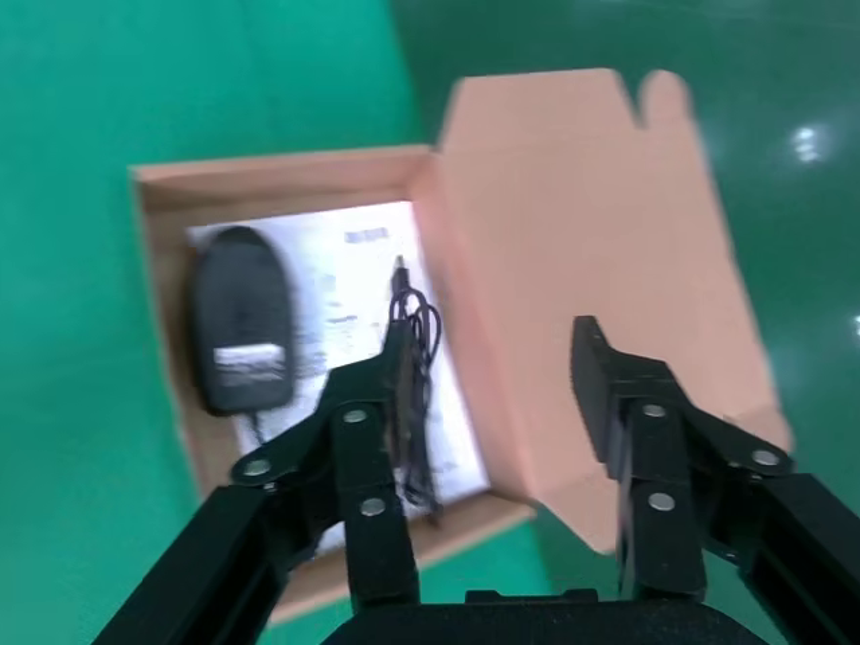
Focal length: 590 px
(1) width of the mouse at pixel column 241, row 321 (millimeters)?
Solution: 53 mm.
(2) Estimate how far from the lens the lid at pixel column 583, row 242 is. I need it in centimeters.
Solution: 42.5 cm.
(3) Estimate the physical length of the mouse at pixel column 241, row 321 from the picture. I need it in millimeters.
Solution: 119 mm.
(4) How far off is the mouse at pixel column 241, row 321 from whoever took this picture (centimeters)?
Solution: 31.6 cm.
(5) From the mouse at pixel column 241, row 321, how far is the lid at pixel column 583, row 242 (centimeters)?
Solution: 24.2 cm.
